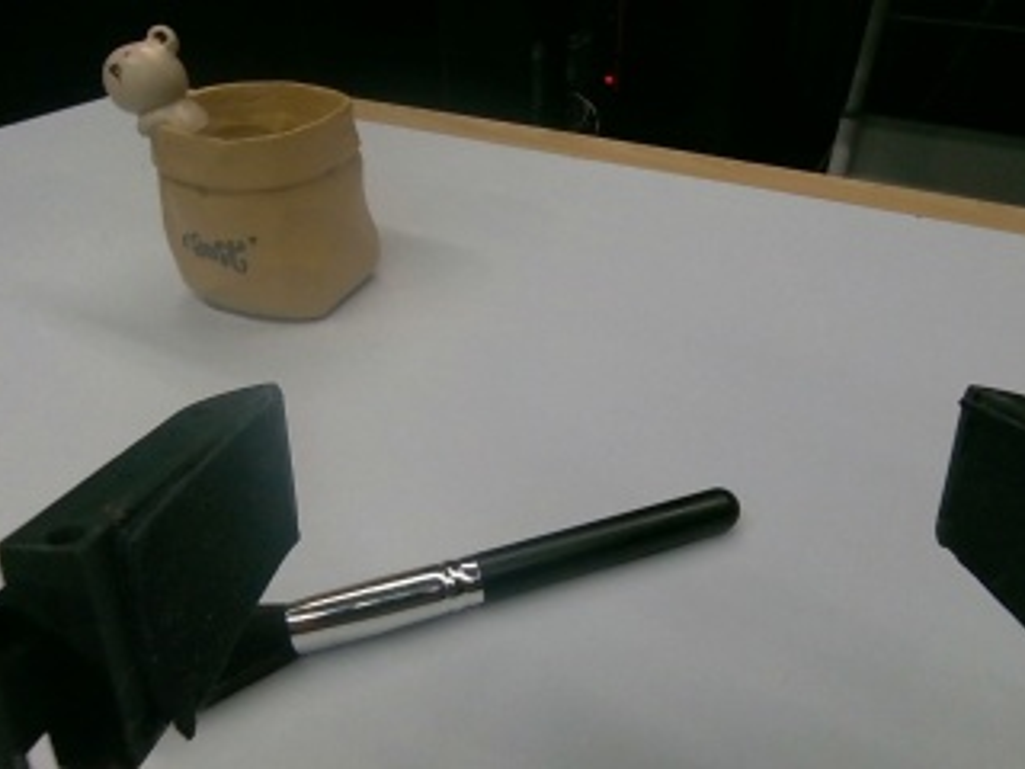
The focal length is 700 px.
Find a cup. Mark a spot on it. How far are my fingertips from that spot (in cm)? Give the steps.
Where the fingertips would meet: pixel (607, 425), depth ≈ 11.2 cm
Cup: pixel (267, 225), depth ≈ 25.9 cm
Ahead = object depth − fingertip depth = 25.9 − 11.2 = 14.7 cm
Right of the fingertips ≈ -11.5 cm
Down from the fingertips ≈ -6.6 cm
Straight-line distance = √(ahead² + right² + down²) = √(14.7² + (-11.5)² + (-6.6)²) = 19.8 cm
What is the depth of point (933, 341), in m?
0.270
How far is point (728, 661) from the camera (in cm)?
16.5
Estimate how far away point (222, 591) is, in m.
0.074
